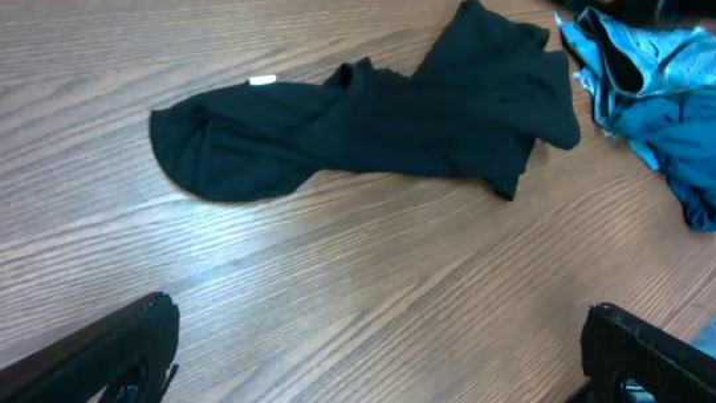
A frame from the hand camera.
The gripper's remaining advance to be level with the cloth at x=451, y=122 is 39 cm.
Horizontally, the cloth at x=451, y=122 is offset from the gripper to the right.
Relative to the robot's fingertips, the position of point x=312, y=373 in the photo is lower.
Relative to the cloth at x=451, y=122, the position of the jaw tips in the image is lower.
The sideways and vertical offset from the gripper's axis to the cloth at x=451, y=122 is 8 cm right and 10 cm down.
